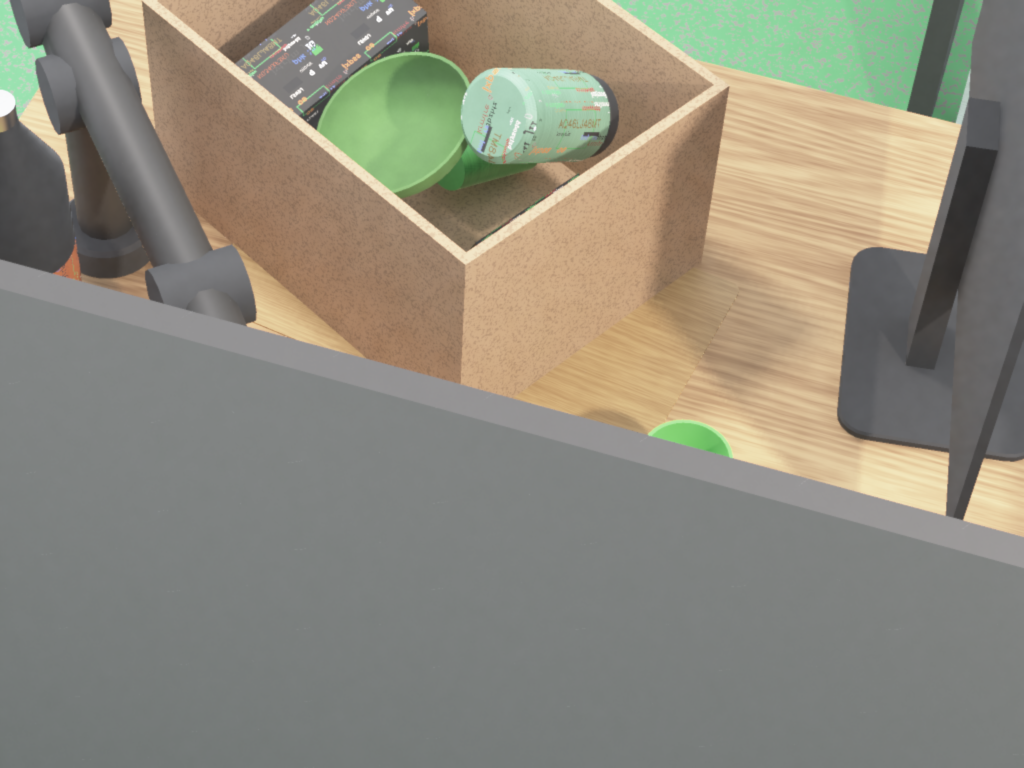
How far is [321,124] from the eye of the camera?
6.477 ft

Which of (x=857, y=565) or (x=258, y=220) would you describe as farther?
(x=258, y=220)

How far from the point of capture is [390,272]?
1.896 meters

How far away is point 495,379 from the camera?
76.75 inches

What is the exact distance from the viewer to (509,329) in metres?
1.913

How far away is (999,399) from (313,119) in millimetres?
683

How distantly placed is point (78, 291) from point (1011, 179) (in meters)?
0.743

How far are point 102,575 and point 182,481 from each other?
0.147 m

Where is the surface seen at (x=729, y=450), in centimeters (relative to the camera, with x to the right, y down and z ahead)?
(17.3, 5.3, 186.0)

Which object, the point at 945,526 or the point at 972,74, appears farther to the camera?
the point at 972,74

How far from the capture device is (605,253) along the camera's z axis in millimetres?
1955

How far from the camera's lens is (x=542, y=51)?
2.096 m

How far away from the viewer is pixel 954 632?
4.208 ft

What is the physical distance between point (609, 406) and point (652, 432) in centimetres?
13.1

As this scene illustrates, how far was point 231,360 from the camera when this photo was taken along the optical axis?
4.254 feet

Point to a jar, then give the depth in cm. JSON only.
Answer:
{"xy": [538, 115], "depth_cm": 186.1}

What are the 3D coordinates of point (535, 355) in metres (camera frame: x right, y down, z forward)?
(0.020, -0.024, 1.976)

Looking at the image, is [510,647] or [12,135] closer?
[510,647]
